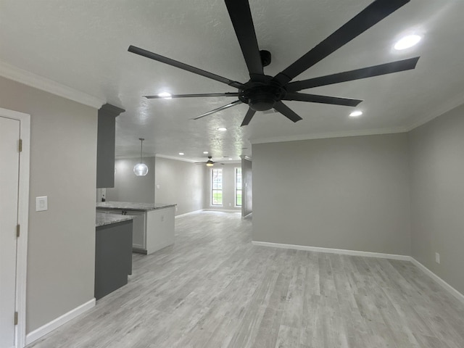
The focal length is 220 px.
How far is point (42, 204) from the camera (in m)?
2.004
